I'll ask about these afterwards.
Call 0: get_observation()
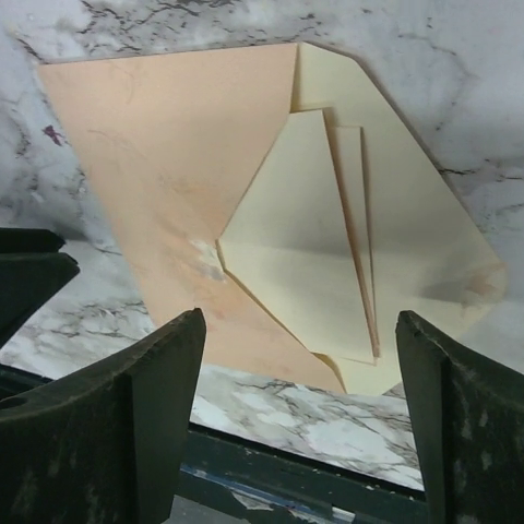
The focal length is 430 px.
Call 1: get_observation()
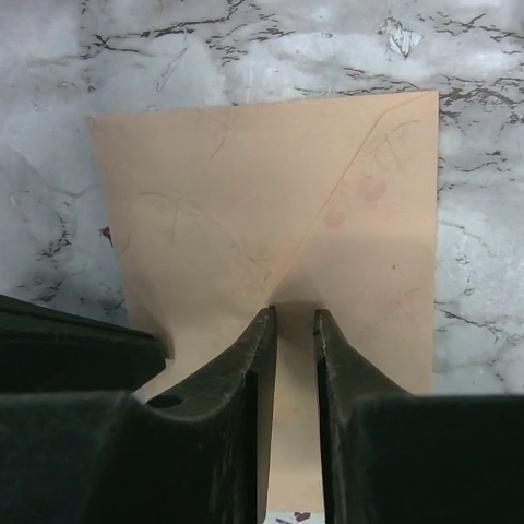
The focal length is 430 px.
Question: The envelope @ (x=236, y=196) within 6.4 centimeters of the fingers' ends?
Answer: Yes.

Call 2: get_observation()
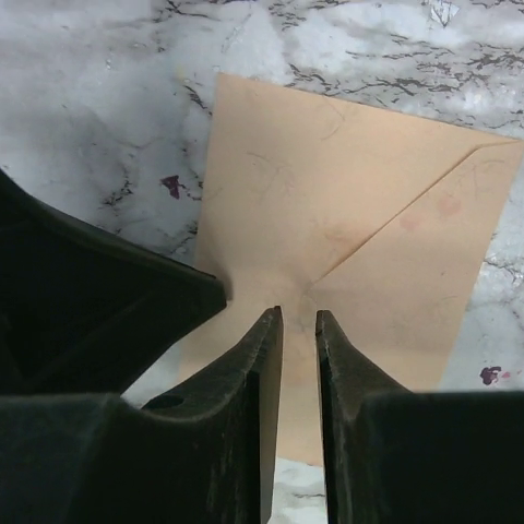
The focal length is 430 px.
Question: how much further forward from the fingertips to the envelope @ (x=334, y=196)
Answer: 4.4 centimeters.

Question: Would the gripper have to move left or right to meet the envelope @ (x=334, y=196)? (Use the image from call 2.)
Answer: Right.

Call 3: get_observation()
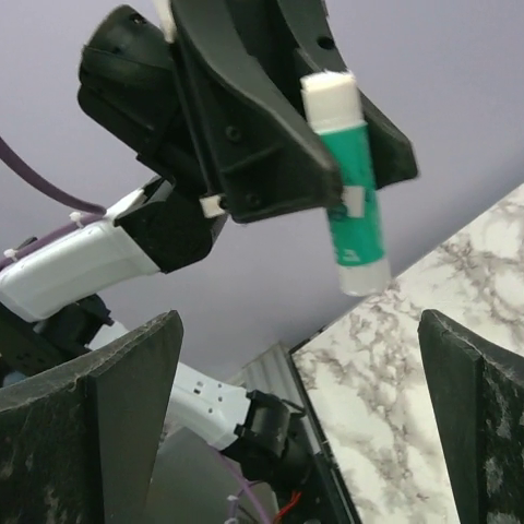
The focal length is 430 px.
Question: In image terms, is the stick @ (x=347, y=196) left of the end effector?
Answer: No.

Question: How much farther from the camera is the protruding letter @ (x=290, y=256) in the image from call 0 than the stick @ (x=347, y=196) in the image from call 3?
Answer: 3.3 centimeters.

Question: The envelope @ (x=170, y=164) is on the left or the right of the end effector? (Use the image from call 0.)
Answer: Left.

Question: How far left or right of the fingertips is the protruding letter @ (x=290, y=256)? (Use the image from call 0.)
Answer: Left 0.4 centimeters.

